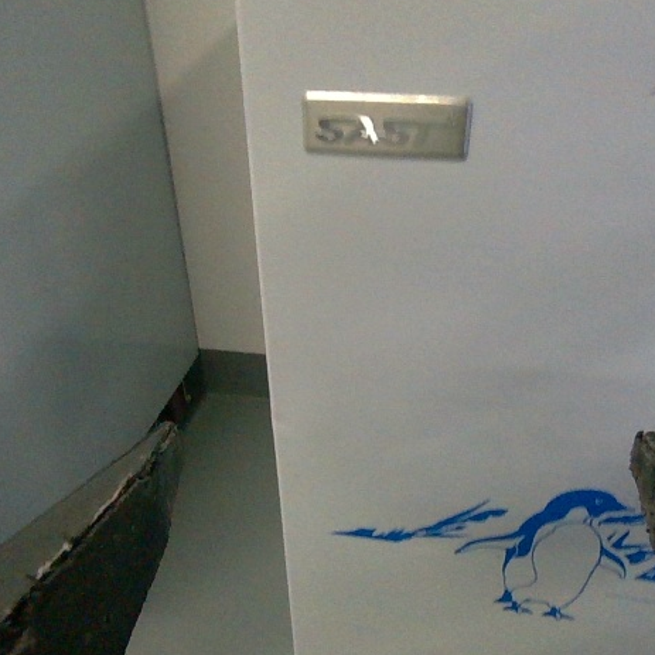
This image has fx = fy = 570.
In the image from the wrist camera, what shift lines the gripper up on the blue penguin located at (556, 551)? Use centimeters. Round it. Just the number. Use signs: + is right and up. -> +12, -23
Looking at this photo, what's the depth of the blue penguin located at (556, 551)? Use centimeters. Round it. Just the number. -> 35
